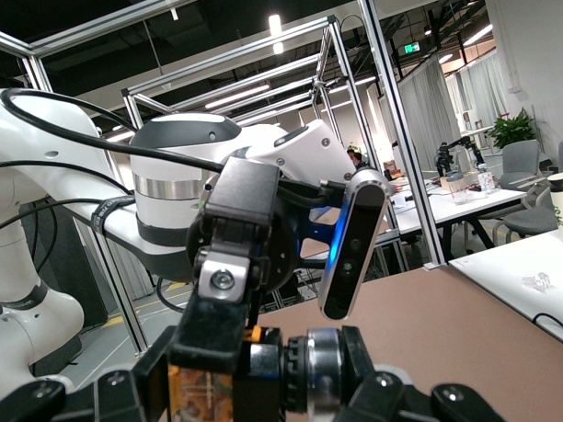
Along the camera's viewing axis, the spot at pixel column 308, row 207 is 211 millimeters out.
Along the camera's viewing axis, the spot at pixel column 442, row 290 is 1071 millimeters out.
Along the camera's viewing axis, the spot at pixel column 368, row 381 is 110 millimeters out.
Along the camera's viewing axis, the spot at pixel column 27, row 195 is 481 millimeters out.
Along the camera's viewing axis, the spot at pixel column 349, row 356 is 127 millimeters out.
Along the camera's viewing axis, the spot at pixel column 357, row 322 is 1048 millimeters out.
